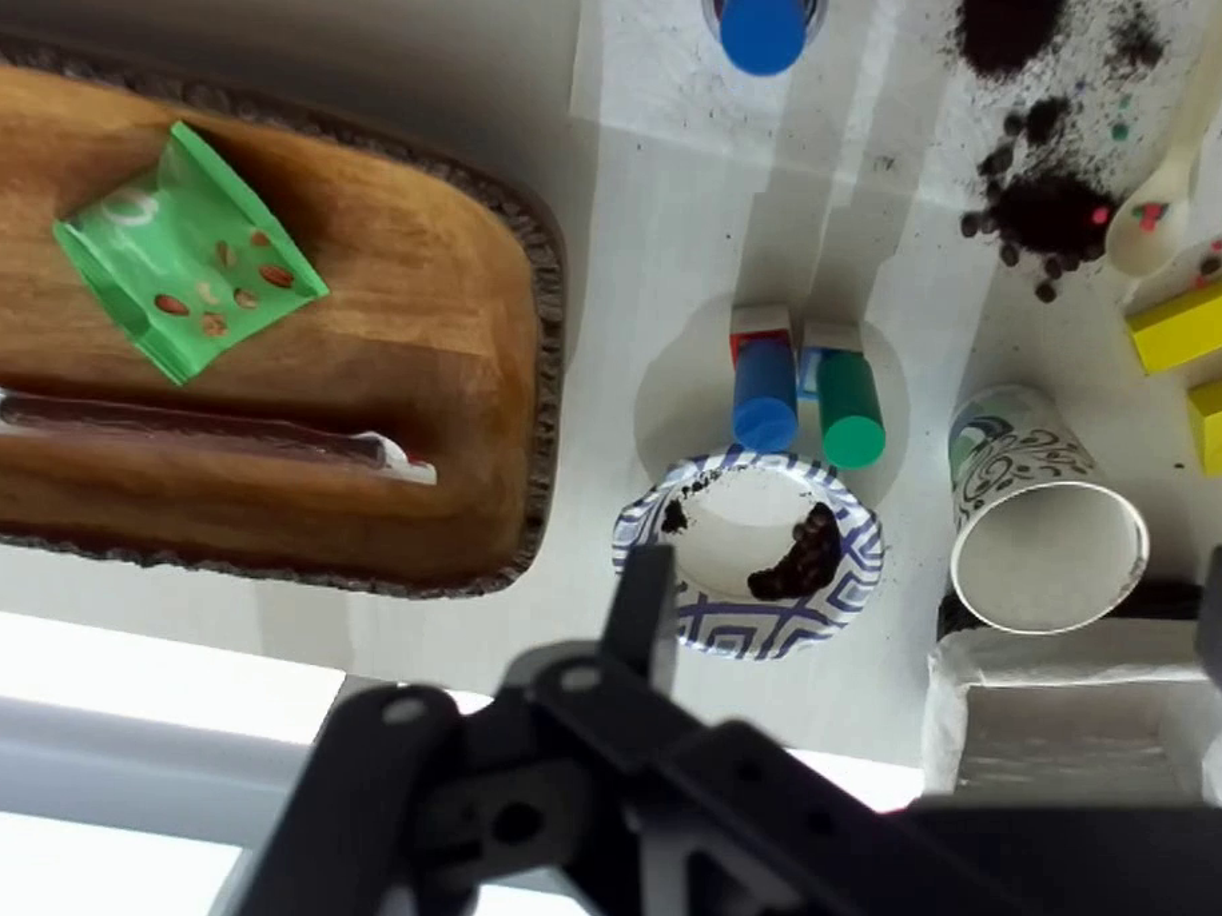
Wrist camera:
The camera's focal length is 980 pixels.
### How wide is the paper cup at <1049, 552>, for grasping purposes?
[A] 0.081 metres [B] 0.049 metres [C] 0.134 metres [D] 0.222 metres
A

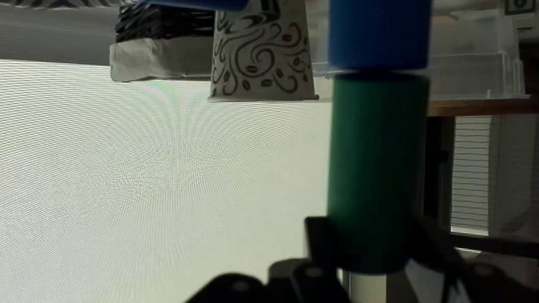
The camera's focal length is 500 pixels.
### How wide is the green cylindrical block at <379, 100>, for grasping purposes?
0.026 metres

